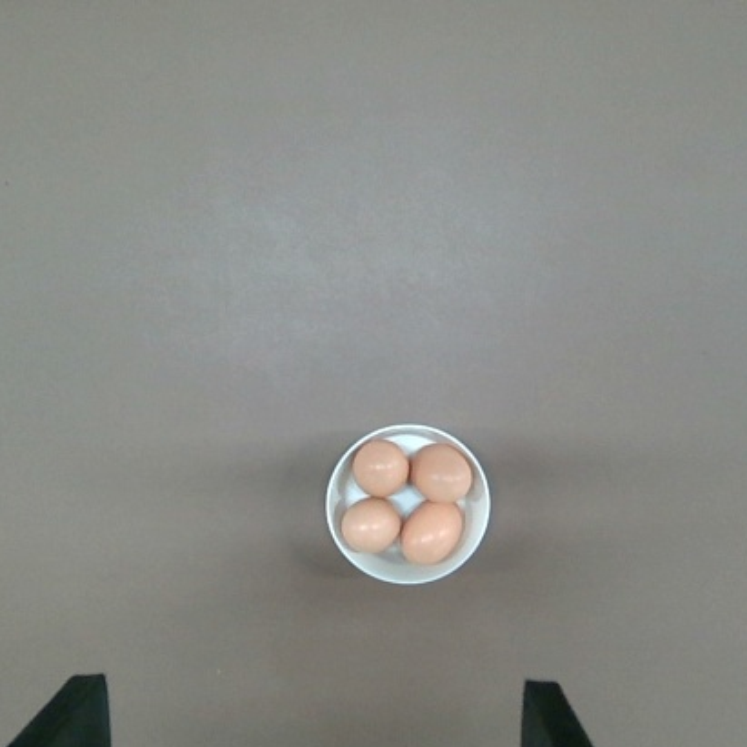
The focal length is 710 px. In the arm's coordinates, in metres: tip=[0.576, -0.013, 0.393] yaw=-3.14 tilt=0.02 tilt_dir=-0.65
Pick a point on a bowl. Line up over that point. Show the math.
Bowl: pixel (344, 538)
Where the gripper would land: (355, 471)
Error right in the image ≈ -0.009 m
Error up in the image ≈ -0.051 m
Image right, in the arm's axes = (cos(yaw), sin(yaw)) = (cos(-3.14), sin(-3.14)) = (-1.000, -0.002)
Image up, in the arm's axes = (-sin(yaw), cos(yaw)) = (0.002, -1.000)
Move = error right · image right + error up · image up = -0.009 · (-1.000, -0.002) + (-0.051) · (0.002, -1.000) = (0.009, 0.051) m
New position = tip + move = (0.576, -0.013) + (0.009, 0.051) = (0.585, 0.038) m
Length of the move = √(0.009² + 0.051²) = 0.052 m
Lined up before the move (within 0.02 m)? 0.052 ≥ 0.02, so no
